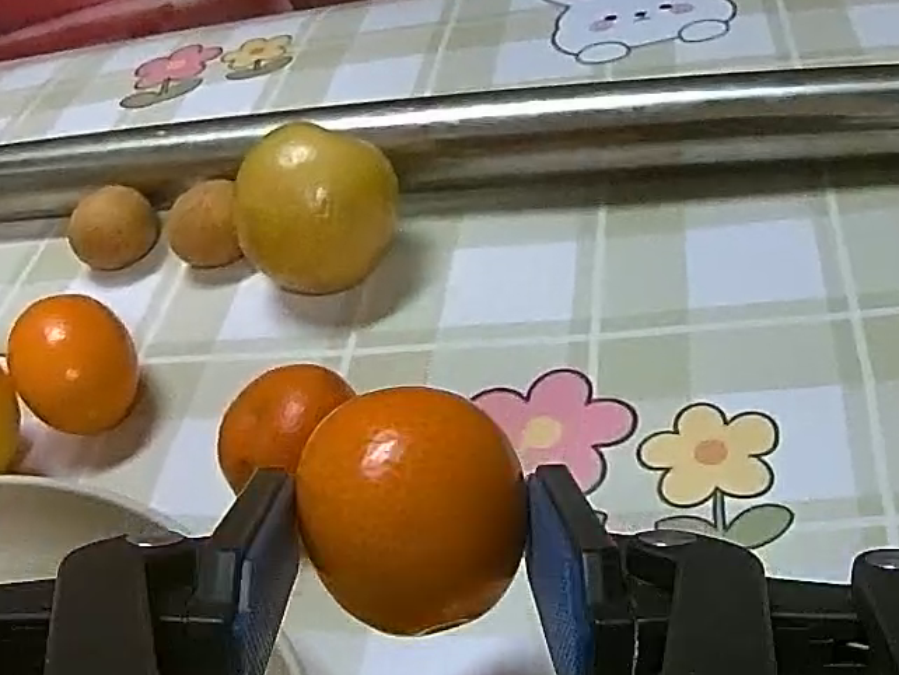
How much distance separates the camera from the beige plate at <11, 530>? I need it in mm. 238
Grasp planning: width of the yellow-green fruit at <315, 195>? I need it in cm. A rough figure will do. 5
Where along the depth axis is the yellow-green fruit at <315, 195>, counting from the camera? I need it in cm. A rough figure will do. 29
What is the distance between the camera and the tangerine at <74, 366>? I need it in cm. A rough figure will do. 28
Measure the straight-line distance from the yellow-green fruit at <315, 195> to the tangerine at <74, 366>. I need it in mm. 83
